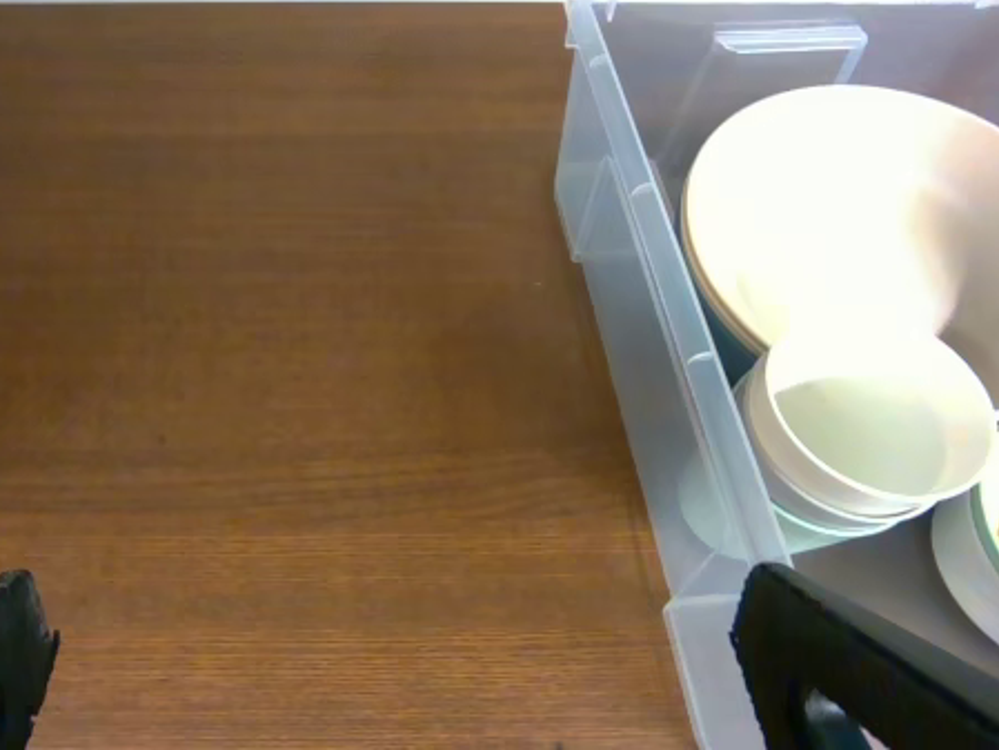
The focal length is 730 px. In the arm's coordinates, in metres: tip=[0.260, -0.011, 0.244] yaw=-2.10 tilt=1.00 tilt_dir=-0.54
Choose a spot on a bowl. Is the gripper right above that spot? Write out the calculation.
Bowl: at (866, 412)
Where the gripper would land: (388, 734)
Error right in the picture ≈ 0.173 m
Error up in the picture ≈ 0.099 m
Picture right, in the arm's axes = (cos(yaw), sin(yaw)) = (cos(-2.10), sin(-2.10)) = (-0.505, -0.863)
Picture up, in the arm's axes = (-sin(yaw), cos(yaw)) = (0.863, -0.505)
Move = error right × picture right + error up × picture up = 0.173 × (-0.505, -0.863) + 0.099 × (0.863, -0.505) = (-0.002, -0.199) m
New position = tip + move = (0.260, -0.011) + (-0.002, -0.199) = (0.258, -0.210) m
Length of the move = √((-0.002)² + (-0.199)²) = 0.199 m
Lined up (within 0.02 m)? 0.199 ≥ 0.02, so no
